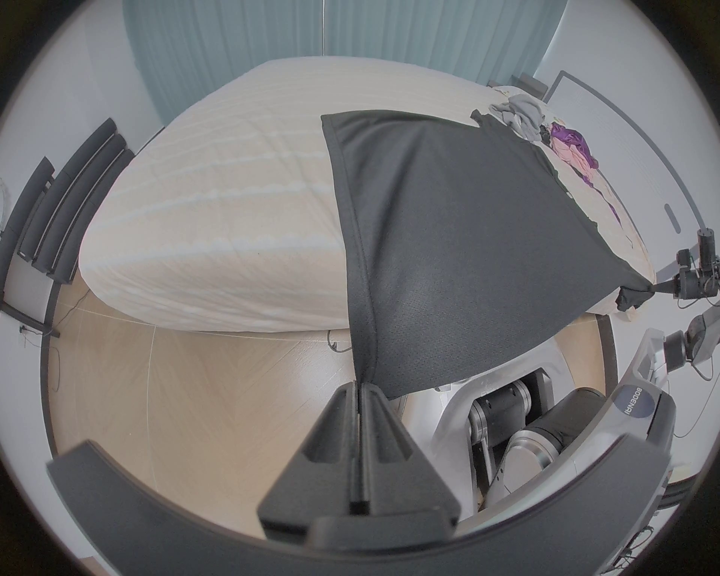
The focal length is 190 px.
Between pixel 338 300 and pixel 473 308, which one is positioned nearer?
pixel 473 308

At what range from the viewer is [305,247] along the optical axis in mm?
199

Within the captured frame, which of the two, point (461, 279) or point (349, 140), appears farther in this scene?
point (349, 140)

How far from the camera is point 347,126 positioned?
27.1cm

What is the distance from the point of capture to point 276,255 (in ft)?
0.65

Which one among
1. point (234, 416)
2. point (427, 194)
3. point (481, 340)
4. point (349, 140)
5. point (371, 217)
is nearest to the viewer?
point (481, 340)

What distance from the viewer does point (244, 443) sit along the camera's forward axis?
1.398 ft

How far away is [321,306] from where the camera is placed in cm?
28.7

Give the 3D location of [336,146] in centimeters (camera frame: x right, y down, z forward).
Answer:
(-3.3, -21.2, 24.9)

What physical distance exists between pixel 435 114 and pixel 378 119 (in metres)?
0.18

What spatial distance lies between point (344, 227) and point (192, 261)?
18.9 centimetres

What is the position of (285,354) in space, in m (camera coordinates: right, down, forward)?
(-0.218, 0.197, 0.541)

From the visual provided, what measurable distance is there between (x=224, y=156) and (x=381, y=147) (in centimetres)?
25.1

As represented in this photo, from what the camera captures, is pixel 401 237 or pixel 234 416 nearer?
pixel 401 237

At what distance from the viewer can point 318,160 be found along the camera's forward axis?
0.788 feet

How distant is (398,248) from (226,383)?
0.63 metres

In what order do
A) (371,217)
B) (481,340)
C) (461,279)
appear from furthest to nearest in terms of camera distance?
(371,217), (461,279), (481,340)

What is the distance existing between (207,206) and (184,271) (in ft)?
0.29

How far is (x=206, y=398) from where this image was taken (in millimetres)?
460

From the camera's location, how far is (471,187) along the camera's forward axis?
0.24 m

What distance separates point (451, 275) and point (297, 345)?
1.648 feet

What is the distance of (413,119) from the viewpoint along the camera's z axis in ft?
1.01

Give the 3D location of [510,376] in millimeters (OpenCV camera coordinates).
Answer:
(307, 180, 312)
